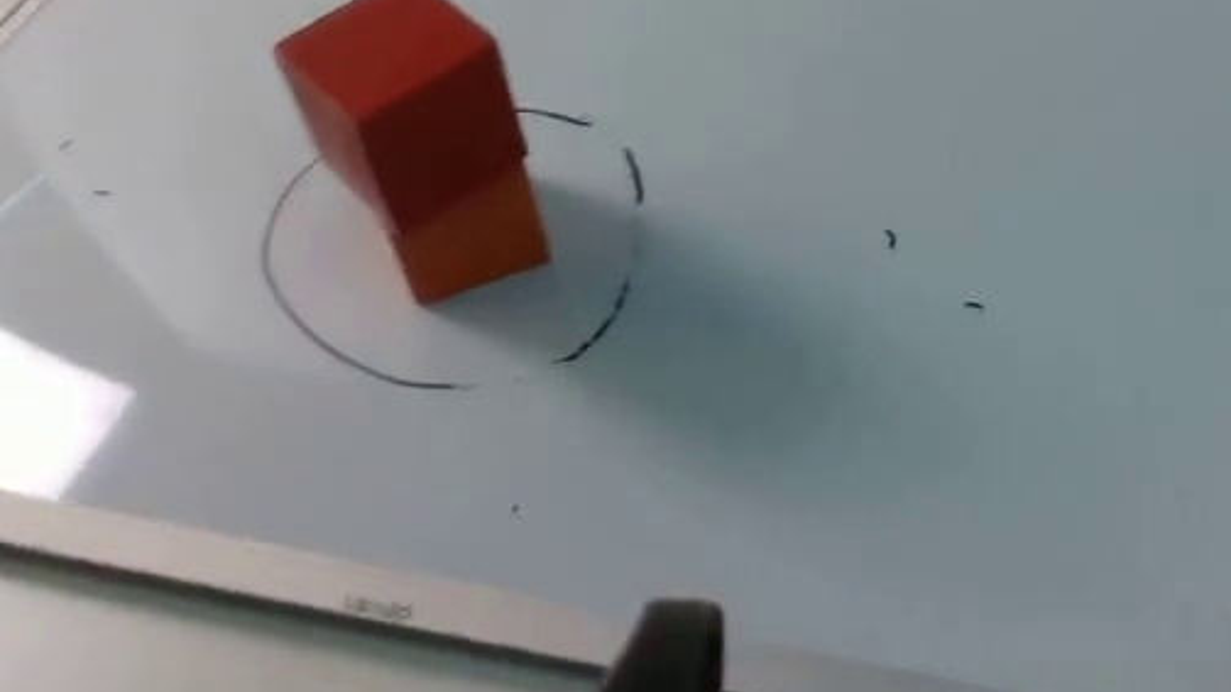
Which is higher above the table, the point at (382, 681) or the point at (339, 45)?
Of the point at (382, 681) and the point at (339, 45), the point at (339, 45) is higher.

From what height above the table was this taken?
The lens's height over the table is 15.1 in.

